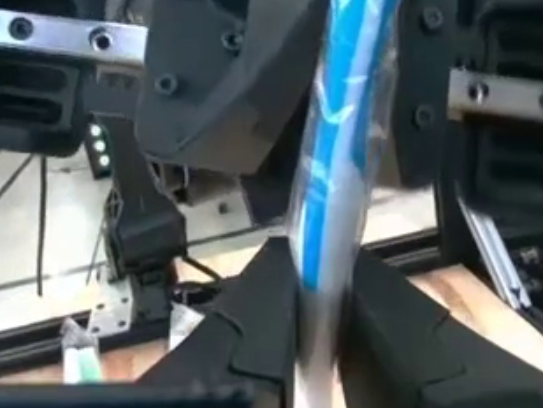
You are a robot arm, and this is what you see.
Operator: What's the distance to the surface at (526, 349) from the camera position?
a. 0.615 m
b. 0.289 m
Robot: a
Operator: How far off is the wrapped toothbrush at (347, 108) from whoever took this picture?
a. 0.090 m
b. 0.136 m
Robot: a
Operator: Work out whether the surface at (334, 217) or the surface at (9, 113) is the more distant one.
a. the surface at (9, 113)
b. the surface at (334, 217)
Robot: a
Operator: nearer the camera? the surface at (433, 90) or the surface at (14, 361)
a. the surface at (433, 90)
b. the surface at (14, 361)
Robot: a
